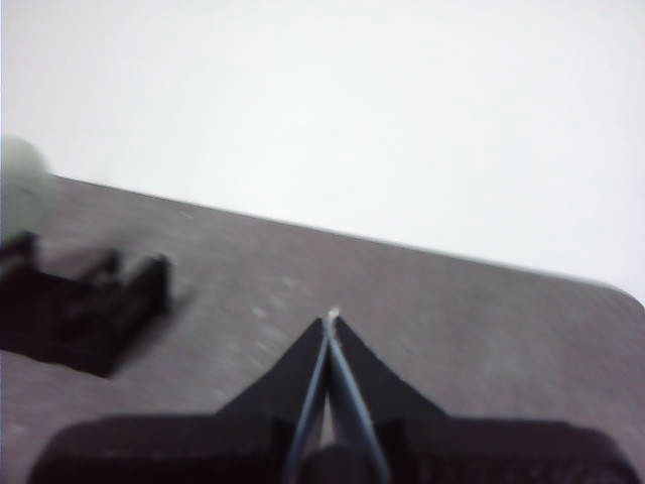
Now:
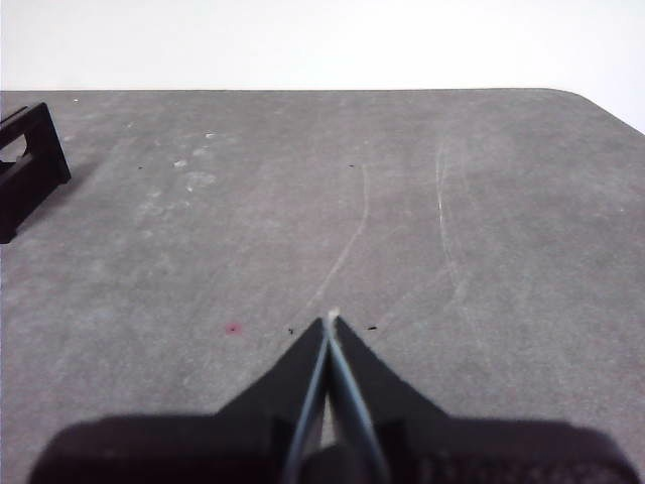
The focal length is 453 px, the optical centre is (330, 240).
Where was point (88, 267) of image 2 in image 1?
hidden
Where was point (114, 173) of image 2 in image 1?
[206, 314]
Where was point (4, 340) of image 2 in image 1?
out of view
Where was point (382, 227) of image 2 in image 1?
hidden
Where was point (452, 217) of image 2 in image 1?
hidden
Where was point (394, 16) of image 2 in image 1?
[473, 202]
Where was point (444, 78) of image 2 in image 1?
[511, 259]
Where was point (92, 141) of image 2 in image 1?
[193, 270]
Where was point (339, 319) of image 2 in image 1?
on the gripper
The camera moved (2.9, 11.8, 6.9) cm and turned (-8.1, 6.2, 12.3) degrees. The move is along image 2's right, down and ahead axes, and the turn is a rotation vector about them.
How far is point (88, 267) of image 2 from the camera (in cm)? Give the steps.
Same point in image 1: hidden, so can't triangulate
Estimated depth ≈ 34.2 cm
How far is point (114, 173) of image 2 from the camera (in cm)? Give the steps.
Same point in image 1: (206, 314)
Lens distortion: small
Corrected for the turn = (206, 314) rotated by (8.1, -6.2, -12.3) degrees = (167, 281)
Disparity in y = 281 - 173 = 108 px
Pixels from centre = 281 - 240 = 41 px
Depth = (focal length × move down - pixels from centre × move ahead) / disparity = (453 × 11.8 - 41 × 6.9) / 108 = (5345.4 - 282.9) / 108 = 5062.5 / 108 = 46.9 cm
